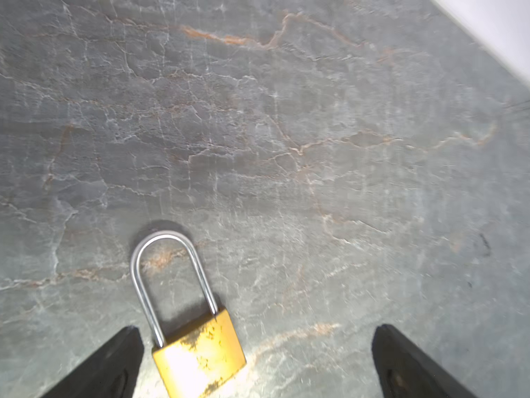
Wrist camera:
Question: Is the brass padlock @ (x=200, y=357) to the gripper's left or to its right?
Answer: Left.

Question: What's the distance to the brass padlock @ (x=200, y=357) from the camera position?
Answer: 17.0 cm.

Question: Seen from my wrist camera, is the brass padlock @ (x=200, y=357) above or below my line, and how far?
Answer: 8.0 cm down.

